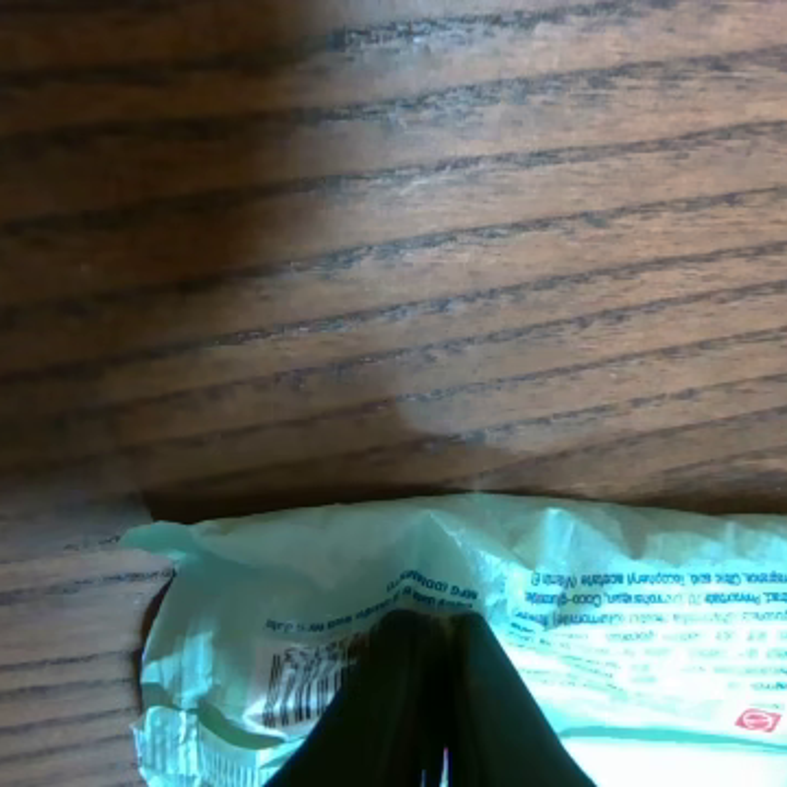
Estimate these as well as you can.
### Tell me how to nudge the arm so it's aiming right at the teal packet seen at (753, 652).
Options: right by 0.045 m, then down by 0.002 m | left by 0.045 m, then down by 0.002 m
right by 0.045 m, then down by 0.002 m

